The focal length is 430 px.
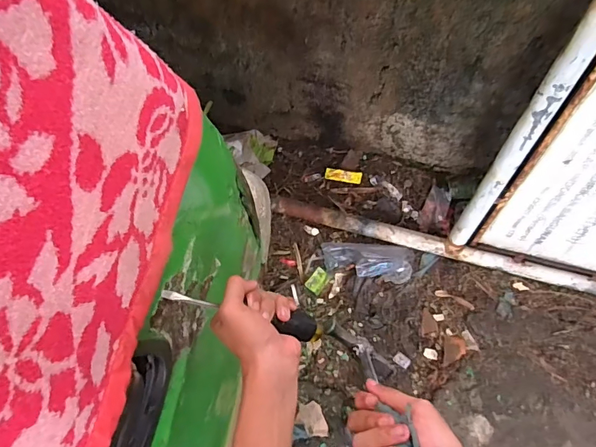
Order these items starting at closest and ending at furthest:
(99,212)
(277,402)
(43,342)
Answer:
(43,342) → (99,212) → (277,402)

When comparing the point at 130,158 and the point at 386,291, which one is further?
the point at 386,291

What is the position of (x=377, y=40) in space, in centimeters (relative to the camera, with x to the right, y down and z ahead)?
(19.2, -44.3, 105.1)

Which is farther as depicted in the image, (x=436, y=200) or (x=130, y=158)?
(x=436, y=200)

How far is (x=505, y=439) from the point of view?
4.041ft

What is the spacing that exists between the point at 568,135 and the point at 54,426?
1.083m

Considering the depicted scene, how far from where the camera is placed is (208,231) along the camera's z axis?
1.585 ft

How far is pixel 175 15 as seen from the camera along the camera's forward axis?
3.823 feet

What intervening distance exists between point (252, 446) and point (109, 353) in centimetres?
15.0

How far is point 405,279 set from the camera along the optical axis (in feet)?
4.587

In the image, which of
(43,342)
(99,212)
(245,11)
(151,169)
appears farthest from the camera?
(245,11)

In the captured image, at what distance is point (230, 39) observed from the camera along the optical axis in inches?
47.06

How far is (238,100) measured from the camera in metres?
1.420

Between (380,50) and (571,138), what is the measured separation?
0.486 m

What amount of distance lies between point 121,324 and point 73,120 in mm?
160

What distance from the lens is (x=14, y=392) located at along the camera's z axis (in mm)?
253

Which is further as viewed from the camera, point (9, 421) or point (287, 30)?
point (287, 30)

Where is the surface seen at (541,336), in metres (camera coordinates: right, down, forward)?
(0.738, 0.342, 1.316)

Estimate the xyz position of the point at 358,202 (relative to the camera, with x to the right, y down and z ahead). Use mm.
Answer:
(202, -72, 1453)

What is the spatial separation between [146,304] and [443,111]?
107.1cm

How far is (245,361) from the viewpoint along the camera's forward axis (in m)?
0.412

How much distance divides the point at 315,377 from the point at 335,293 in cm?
26.7

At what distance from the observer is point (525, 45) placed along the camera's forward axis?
965 mm
